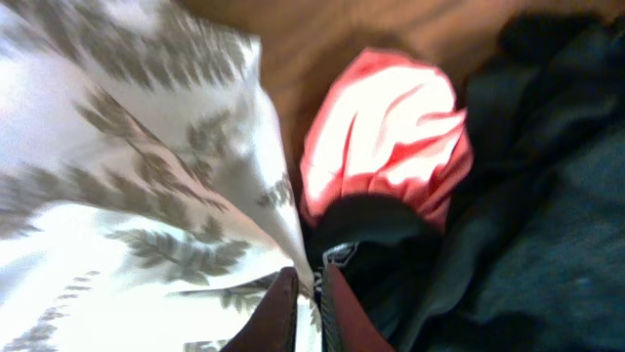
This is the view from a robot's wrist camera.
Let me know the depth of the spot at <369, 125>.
Roughly 153 mm from the viewpoint.
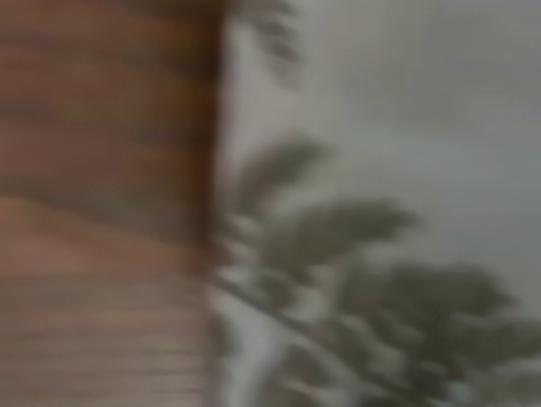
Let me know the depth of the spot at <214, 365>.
Roughly 148 mm from the viewpoint.
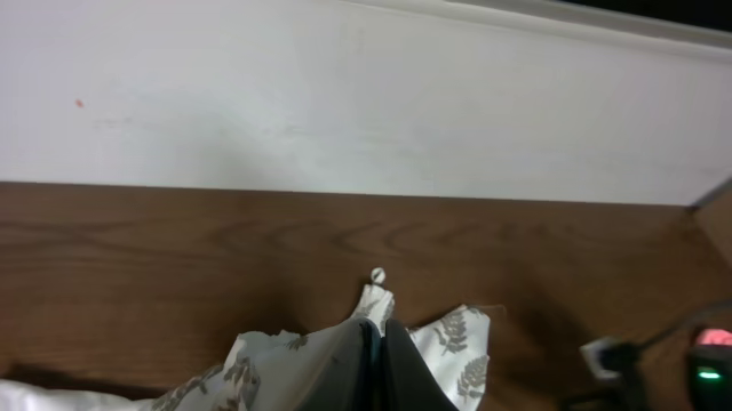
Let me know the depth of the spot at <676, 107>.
Roughly 639 mm from the viewpoint.
